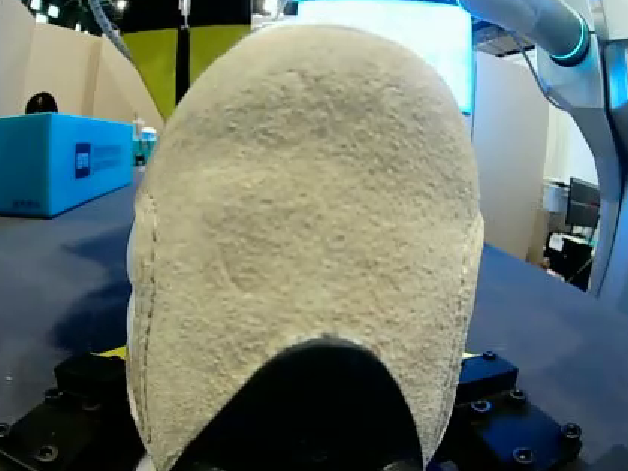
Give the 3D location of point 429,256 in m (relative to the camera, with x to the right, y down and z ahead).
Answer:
(0.022, 0.004, 0.057)

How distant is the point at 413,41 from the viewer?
146.1cm

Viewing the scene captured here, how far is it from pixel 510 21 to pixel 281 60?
55.3 cm

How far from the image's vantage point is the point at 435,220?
58 millimetres

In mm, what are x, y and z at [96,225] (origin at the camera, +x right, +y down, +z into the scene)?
(-264, -10, 320)

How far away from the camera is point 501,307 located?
0.772ft

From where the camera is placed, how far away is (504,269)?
13.16 inches

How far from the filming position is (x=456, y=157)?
0.060m

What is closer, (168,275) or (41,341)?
(168,275)

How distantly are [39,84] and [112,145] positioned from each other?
203.8 centimetres

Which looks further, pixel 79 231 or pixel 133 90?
pixel 133 90

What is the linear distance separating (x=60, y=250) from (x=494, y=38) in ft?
13.583

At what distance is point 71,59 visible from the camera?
5.508 feet

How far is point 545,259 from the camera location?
1.963 m

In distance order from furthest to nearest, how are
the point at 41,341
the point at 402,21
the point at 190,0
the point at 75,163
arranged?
the point at 402,21
the point at 75,163
the point at 41,341
the point at 190,0

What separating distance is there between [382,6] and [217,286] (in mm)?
1954

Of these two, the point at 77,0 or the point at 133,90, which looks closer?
the point at 133,90

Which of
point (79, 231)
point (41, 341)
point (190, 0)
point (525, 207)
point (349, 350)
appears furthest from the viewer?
point (525, 207)

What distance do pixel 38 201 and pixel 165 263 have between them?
0.416 meters

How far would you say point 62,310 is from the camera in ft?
0.482

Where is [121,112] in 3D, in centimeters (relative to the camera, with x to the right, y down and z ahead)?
(-154.9, -98.7, 208.3)

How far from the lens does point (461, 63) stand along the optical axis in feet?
4.663

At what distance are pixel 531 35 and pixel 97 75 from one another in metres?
2.926
